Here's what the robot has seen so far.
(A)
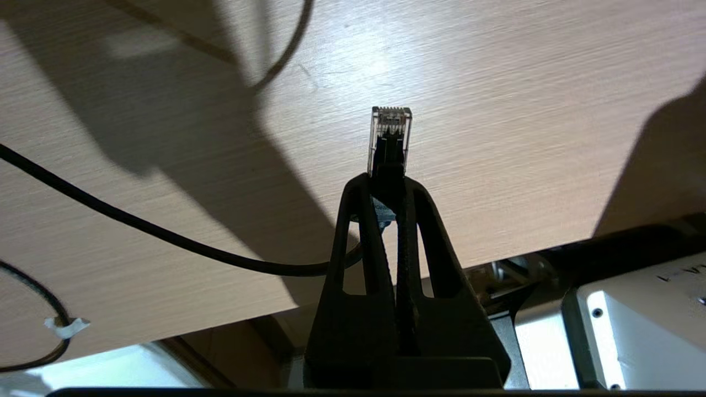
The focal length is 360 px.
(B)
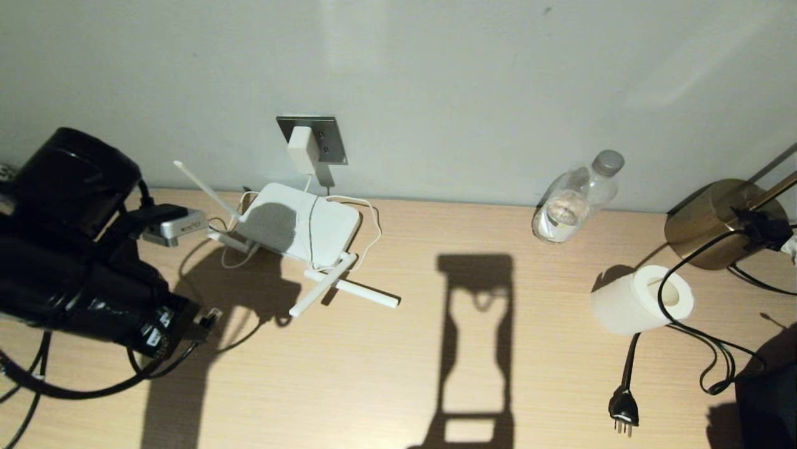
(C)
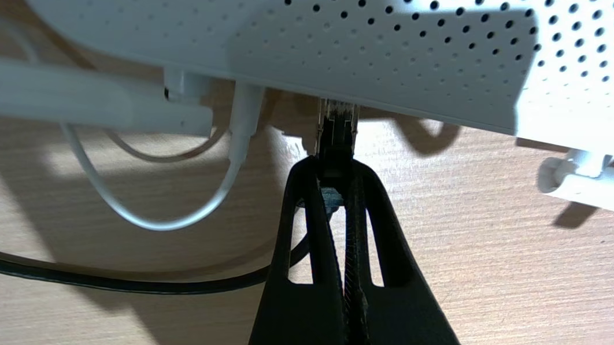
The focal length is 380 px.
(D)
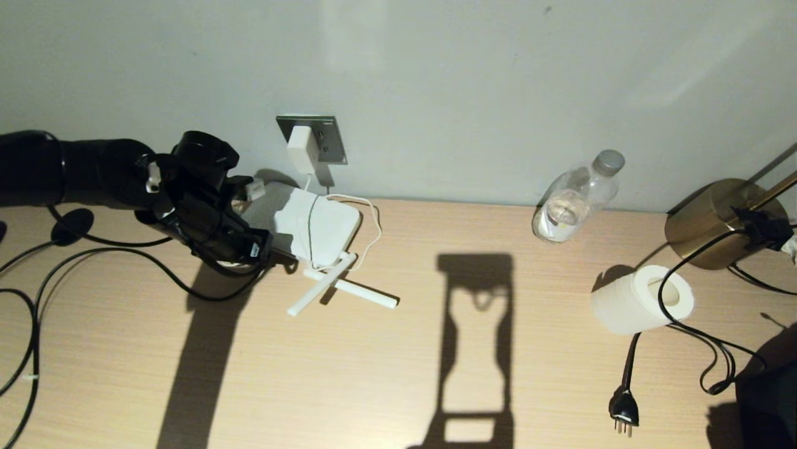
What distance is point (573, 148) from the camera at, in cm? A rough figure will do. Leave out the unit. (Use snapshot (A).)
27
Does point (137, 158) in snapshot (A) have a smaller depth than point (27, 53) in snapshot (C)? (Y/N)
N
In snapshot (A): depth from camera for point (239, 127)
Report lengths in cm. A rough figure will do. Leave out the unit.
25
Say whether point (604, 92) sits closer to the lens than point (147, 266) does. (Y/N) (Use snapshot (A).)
Y
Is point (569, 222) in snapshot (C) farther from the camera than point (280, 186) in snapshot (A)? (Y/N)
N
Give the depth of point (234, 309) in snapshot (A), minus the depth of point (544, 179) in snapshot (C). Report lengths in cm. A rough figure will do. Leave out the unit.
20
